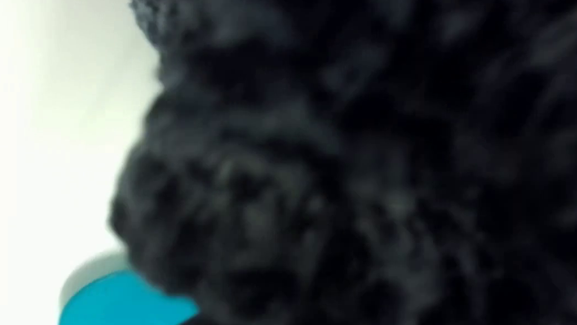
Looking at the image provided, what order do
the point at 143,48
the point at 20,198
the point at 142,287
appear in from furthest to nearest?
the point at 142,287 → the point at 20,198 → the point at 143,48

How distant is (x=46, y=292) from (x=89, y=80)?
11.8cm

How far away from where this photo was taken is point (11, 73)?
159 mm

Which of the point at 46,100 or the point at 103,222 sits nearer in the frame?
the point at 46,100

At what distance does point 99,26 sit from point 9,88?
4.4 centimetres

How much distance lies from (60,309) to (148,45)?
15.0cm

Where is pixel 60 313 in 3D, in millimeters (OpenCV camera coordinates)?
(-120, 80, 217)

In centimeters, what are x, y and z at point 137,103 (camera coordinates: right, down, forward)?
(-6.1, -2.4, 16.9)

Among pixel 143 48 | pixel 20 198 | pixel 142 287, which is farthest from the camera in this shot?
pixel 142 287

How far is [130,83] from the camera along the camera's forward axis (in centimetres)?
16.5

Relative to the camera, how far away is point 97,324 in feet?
0.707

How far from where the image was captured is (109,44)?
0.516ft

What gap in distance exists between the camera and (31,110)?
0.166 metres

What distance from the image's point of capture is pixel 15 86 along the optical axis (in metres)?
0.161

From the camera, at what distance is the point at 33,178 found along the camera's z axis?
0.180 meters

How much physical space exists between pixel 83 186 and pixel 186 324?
4.59 inches

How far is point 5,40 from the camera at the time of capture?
0.154 meters

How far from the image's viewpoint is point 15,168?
0.580 ft

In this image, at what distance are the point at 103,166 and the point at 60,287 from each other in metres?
0.076

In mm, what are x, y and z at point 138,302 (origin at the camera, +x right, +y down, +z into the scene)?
(-78, 73, 212)

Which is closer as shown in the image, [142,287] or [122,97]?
[122,97]

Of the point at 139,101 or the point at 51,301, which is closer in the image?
the point at 139,101
